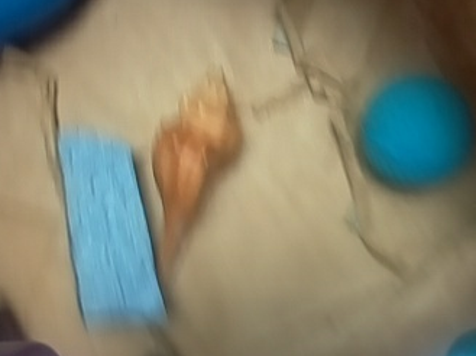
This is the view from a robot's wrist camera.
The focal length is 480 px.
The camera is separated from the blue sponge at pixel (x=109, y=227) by 16.7 cm.
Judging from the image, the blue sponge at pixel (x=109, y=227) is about 6.7 cm long.
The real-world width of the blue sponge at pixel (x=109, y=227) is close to 2.7 cm.
